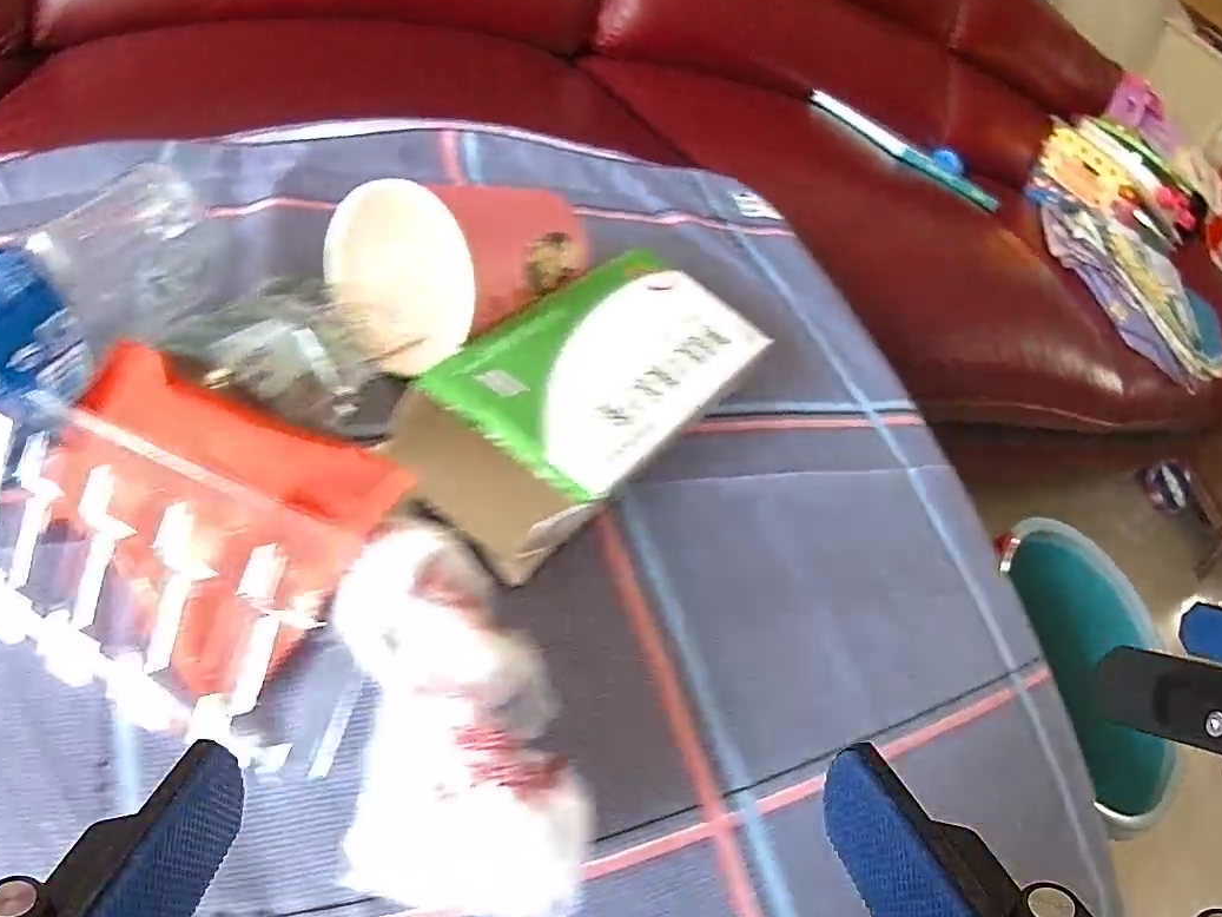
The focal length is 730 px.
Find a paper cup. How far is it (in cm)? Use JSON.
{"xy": [420, 269], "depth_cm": 23.3}
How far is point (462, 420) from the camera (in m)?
0.22
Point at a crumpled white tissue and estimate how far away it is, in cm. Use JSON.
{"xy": [467, 729], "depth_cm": 17.2}
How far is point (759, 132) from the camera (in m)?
0.73
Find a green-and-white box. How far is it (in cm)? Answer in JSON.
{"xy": [596, 387], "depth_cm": 24.3}
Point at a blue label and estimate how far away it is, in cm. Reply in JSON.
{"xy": [7, 328], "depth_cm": 16.9}
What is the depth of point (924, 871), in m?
0.07
